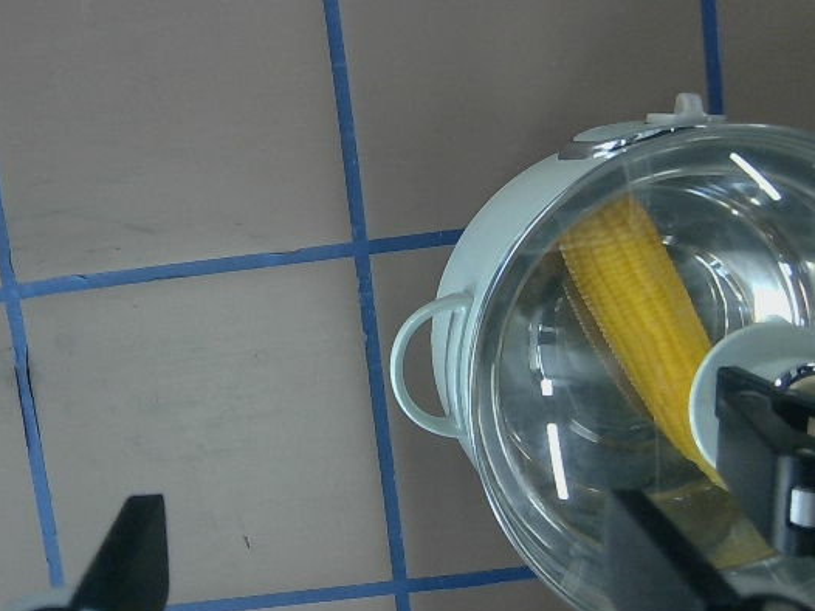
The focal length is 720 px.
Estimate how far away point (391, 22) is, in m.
0.47
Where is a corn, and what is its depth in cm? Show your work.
Pixel: (634, 293)
Edges: (622, 364), (701, 324)
Size in pixels = √((701 - 622)² + (364 - 324)²) = 89 px
Real size ≈ 4.7 cm
Depth = focal length × real size / size in pixels = 720 × 4.7 / 89 = 38.0 cm
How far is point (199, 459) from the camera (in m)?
0.49
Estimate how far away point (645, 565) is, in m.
0.13
